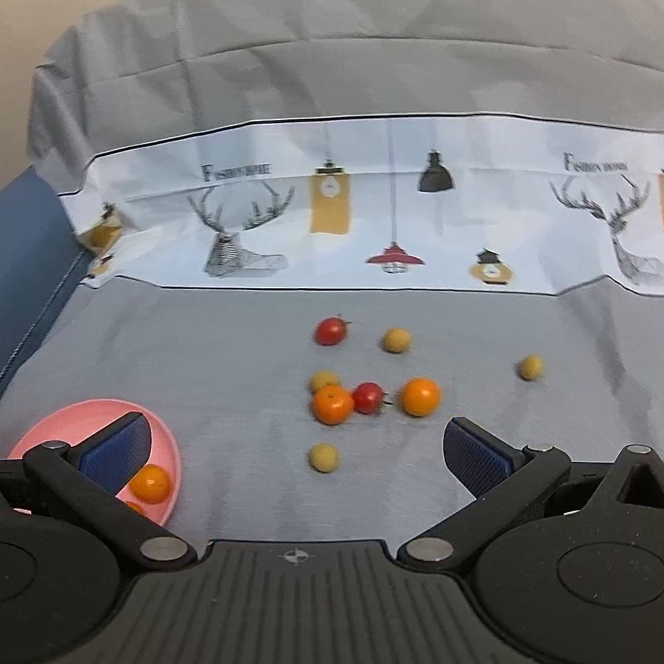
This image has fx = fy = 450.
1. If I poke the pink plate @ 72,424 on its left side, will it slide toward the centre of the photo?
Yes
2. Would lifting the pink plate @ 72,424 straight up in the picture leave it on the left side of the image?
Yes
